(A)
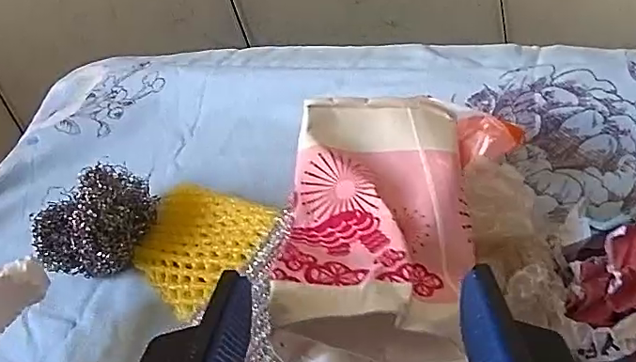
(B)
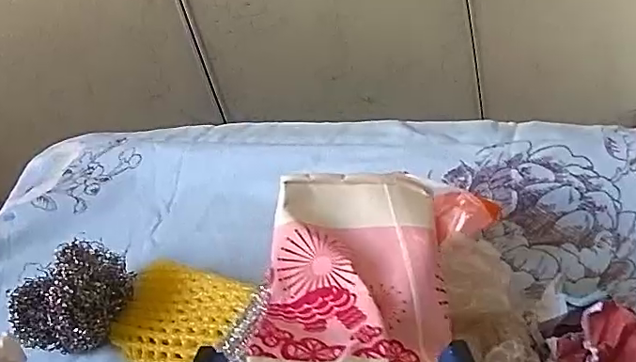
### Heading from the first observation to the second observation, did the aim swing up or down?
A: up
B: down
A

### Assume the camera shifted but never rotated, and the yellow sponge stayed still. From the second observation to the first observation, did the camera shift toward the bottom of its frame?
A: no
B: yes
B

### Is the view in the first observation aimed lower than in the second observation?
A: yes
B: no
A

